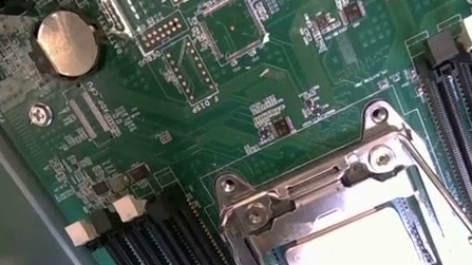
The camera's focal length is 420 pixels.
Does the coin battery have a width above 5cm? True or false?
False
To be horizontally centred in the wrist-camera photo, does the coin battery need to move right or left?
Right
